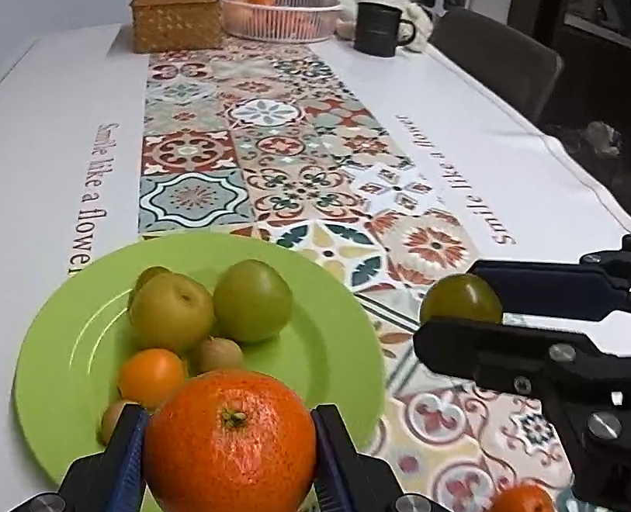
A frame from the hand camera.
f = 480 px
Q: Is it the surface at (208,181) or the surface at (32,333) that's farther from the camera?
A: the surface at (208,181)
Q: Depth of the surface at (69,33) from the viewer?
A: 88.5 cm
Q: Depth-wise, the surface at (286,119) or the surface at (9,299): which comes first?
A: the surface at (9,299)
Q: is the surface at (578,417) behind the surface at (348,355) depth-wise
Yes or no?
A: no
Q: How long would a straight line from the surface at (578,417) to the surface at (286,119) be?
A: 52.5 cm
